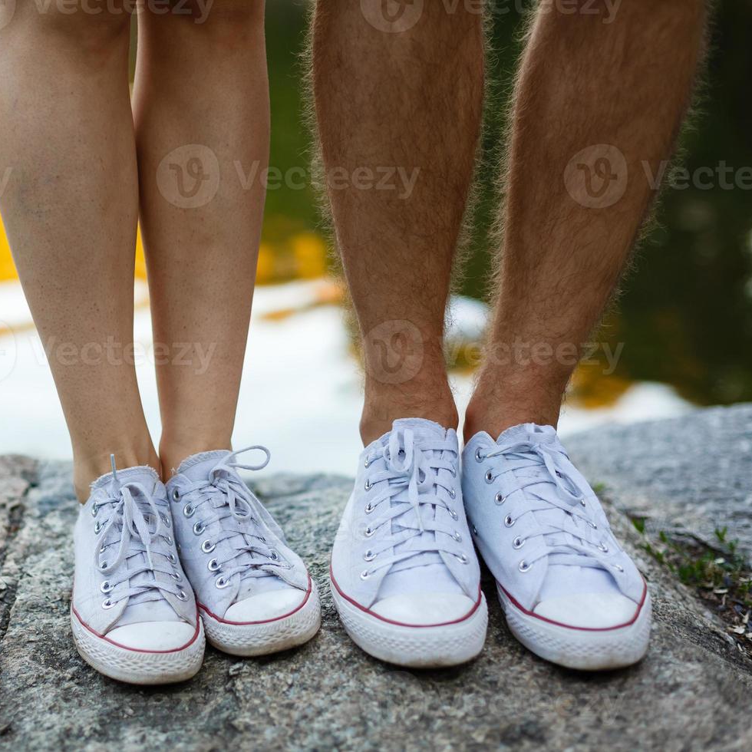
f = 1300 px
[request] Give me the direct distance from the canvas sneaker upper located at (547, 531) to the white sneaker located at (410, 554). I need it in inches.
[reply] around 3.9 inches
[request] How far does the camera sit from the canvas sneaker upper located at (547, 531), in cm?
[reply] around 92.5 centimeters
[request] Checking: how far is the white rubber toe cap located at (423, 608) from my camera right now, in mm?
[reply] around 885 millimeters
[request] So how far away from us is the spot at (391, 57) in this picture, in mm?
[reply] around 956 millimeters
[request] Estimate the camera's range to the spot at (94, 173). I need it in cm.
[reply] around 94.3 centimeters
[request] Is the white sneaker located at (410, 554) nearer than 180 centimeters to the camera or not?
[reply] yes
